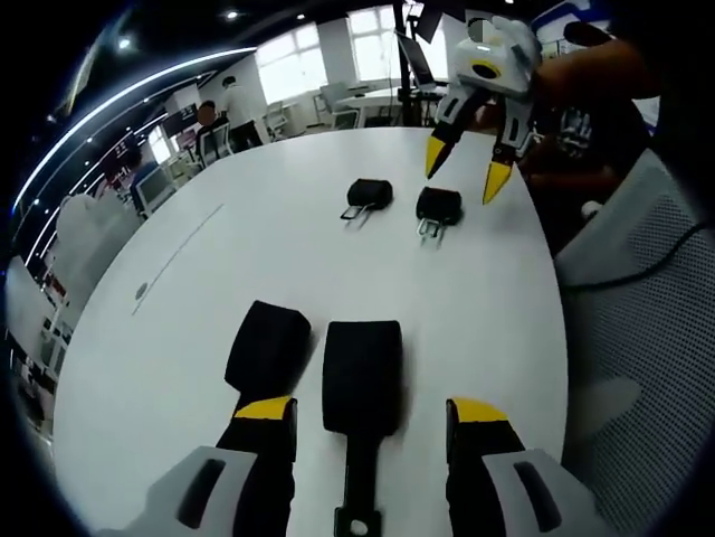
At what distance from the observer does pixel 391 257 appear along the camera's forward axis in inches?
8.99

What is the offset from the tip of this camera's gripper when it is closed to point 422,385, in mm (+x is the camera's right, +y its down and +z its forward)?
(33, 10, 34)

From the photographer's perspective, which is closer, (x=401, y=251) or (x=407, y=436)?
(x=407, y=436)

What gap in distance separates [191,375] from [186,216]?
427 mm

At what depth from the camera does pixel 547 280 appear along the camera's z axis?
0.185 m

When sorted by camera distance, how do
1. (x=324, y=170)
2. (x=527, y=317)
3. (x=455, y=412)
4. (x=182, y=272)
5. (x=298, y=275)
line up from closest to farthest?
(x=455, y=412)
(x=527, y=317)
(x=298, y=275)
(x=182, y=272)
(x=324, y=170)

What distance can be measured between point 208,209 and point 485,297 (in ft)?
1.679

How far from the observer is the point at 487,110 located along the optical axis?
0.187m

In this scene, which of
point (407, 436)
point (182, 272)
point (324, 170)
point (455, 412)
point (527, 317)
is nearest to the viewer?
point (455, 412)

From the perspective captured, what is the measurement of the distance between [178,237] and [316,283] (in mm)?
367

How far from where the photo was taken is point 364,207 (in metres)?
0.279

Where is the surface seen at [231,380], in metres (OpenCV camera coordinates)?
(-0.102, 0.071, 0.144)

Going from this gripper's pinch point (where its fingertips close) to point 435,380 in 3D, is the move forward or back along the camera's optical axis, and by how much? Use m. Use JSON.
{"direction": "forward", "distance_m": 0.034}

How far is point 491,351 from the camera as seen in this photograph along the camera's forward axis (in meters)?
0.155

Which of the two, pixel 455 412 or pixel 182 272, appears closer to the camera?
pixel 455 412

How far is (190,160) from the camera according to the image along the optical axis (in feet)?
6.680

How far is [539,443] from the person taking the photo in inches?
4.07

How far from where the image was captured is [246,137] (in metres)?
2.071

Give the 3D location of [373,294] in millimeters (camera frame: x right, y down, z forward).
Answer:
(3, 8, 203)

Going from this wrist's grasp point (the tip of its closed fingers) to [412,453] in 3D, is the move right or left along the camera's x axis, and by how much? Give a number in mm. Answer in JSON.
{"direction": "right", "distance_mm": 24}

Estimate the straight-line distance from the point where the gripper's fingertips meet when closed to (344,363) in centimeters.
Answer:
3.0

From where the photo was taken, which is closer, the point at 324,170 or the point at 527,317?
the point at 527,317

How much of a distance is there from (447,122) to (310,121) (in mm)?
3851

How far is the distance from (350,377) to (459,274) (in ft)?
0.439

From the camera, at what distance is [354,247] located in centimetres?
24.4

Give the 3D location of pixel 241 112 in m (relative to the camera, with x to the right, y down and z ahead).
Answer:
(-1.708, -2.305, 2.203)

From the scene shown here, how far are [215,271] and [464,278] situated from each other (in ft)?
0.950
